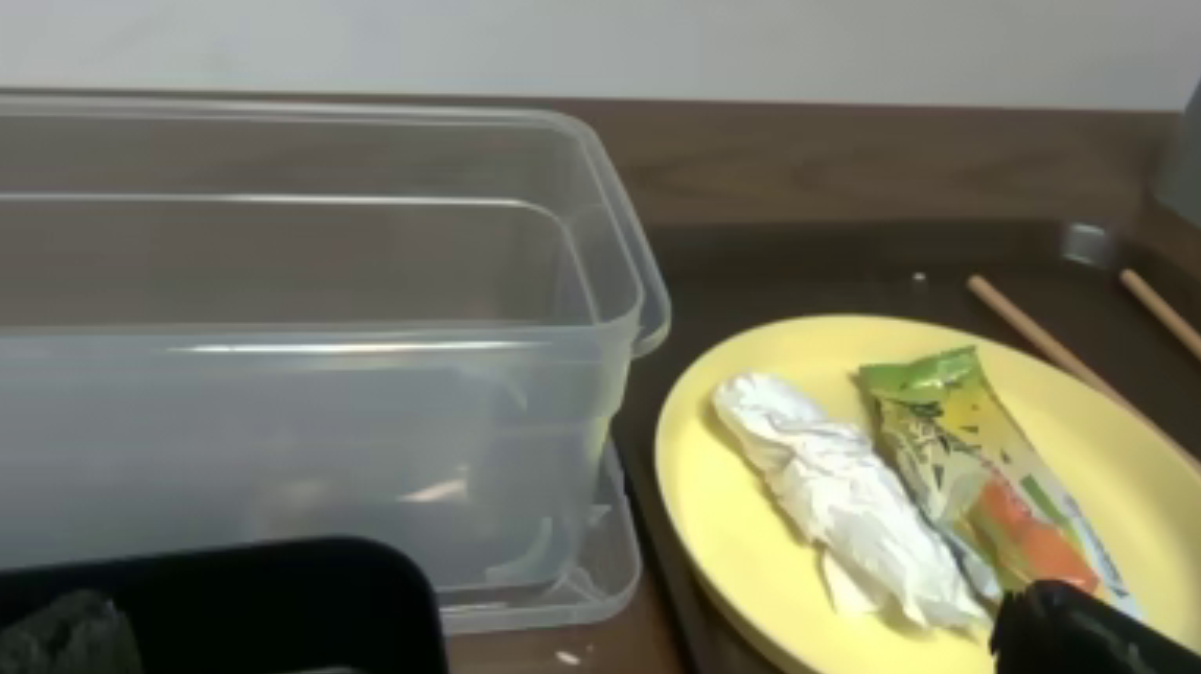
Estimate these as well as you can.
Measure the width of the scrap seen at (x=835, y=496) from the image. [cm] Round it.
about 3cm
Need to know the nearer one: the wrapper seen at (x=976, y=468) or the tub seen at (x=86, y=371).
the tub
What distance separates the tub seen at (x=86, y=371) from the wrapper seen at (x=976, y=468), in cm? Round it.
about 27cm
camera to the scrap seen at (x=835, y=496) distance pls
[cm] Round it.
about 31cm
